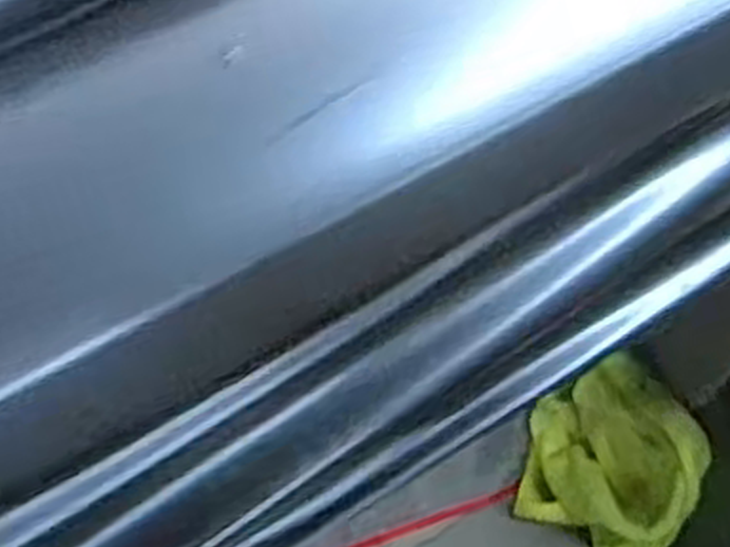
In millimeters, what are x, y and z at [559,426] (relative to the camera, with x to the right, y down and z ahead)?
(207, 162, 1160)

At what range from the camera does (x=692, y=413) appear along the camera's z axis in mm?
998

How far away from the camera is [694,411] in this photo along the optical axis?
3.269 feet

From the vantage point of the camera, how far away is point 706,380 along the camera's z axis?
98.1 centimetres

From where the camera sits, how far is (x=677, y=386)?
1.010 metres

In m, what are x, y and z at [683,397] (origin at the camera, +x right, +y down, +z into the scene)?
(0.298, 0.120, 1.006)

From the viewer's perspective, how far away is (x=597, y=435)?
1105 millimetres

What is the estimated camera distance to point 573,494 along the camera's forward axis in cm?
110.5

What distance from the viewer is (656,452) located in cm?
104.4

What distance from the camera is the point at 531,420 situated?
46.87 inches

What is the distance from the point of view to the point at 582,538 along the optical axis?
1140 millimetres

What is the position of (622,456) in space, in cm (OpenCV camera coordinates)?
(25.7, 18.5, 108.8)
